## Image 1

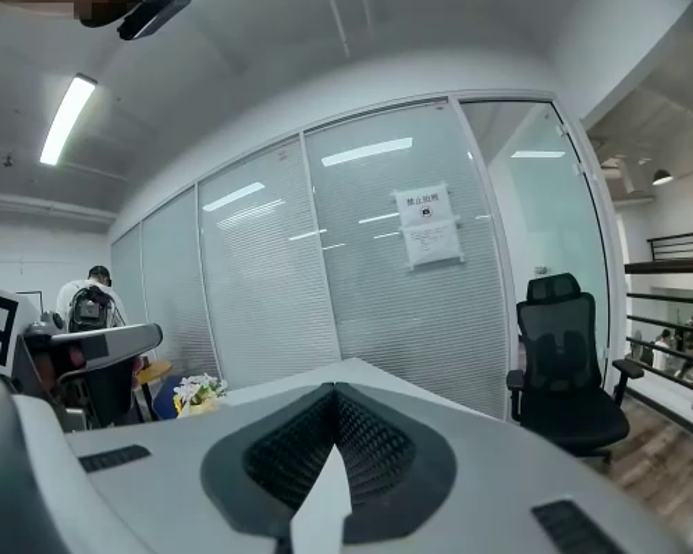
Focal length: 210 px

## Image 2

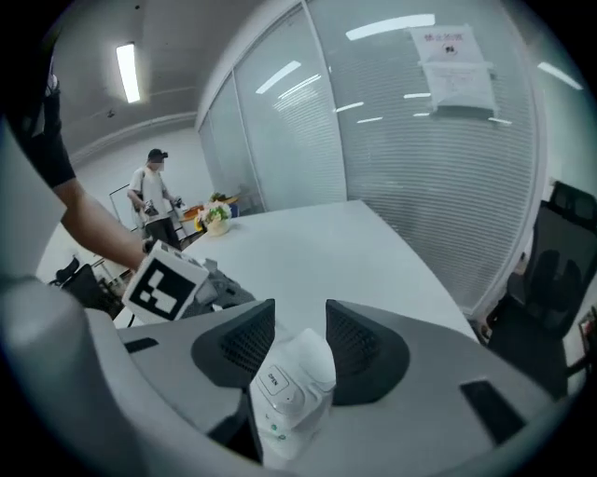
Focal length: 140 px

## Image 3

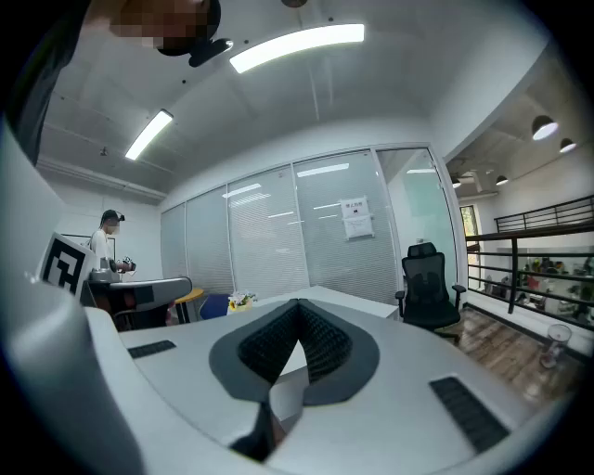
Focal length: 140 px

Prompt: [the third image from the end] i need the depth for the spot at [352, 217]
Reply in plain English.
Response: Somewhere near 1.4 m.

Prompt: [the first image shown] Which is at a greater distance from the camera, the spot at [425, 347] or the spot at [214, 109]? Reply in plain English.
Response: The spot at [214, 109] sits farther back.

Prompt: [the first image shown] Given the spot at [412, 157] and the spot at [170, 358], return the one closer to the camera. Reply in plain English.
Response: The spot at [412, 157] is in front.

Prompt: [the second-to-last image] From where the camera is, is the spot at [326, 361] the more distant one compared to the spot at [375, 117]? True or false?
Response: False

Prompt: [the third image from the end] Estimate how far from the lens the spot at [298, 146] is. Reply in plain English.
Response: Roughly 1.5 m from the viewpoint.

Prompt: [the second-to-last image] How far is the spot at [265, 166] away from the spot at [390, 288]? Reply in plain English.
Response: About 1.6 m.

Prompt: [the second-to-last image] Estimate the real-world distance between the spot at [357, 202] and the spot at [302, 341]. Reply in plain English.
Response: Close to 0.8 m.

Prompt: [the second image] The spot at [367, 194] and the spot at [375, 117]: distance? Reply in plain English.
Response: The distance is about 0.5 m.

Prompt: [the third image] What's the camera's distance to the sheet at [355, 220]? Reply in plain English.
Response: The sheet at [355, 220] sits about 1.7 m away.

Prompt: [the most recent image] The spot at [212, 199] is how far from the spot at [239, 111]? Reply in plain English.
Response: Approximately 1.8 m.

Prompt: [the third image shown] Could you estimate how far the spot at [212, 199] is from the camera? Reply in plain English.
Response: Roughly 2.3 m from the viewpoint.

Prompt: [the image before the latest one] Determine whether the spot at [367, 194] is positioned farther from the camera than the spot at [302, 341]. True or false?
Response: True

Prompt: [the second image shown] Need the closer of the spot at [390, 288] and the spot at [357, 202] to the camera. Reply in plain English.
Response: The spot at [390, 288] is closest.

